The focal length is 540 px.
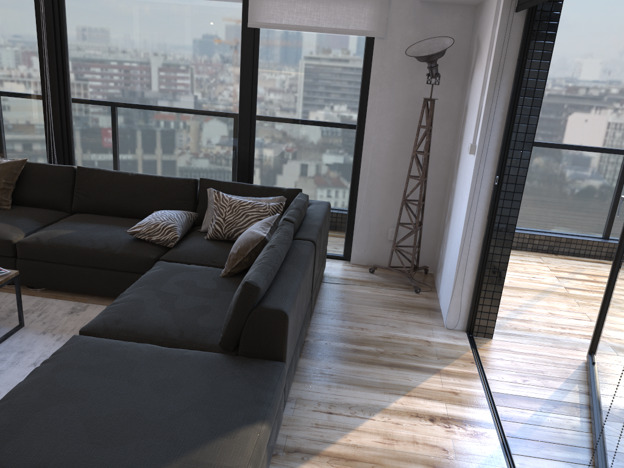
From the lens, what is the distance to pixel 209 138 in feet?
14.6

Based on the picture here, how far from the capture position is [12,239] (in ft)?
11.6

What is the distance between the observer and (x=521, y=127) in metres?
3.11

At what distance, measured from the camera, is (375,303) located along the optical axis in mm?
3846

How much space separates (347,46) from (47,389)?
3.18 meters

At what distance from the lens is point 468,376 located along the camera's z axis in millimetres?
3019

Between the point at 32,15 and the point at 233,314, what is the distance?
136 inches

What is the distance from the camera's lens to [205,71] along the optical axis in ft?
14.1

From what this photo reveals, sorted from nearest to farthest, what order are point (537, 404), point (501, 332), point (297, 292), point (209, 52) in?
point (297, 292) → point (537, 404) → point (501, 332) → point (209, 52)

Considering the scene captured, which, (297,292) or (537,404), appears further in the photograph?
(537,404)

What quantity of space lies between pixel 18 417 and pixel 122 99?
10.5 ft

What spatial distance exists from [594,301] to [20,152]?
4.96m

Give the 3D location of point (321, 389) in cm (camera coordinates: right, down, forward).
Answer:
(5, 76, 279)

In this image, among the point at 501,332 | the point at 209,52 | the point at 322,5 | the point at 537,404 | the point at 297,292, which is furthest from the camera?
the point at 209,52

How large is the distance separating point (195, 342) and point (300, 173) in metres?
2.28

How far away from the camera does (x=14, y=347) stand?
2.93 metres

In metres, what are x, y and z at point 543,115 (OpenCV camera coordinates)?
(16.05, -8.80, 37.49)

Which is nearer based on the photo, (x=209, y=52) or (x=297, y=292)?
(x=297, y=292)

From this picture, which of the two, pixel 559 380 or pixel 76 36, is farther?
pixel 76 36

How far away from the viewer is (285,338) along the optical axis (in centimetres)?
236

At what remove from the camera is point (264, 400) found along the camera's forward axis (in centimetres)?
210

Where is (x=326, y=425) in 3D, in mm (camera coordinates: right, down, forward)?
(67, 855, 2528)

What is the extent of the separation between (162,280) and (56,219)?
1504mm
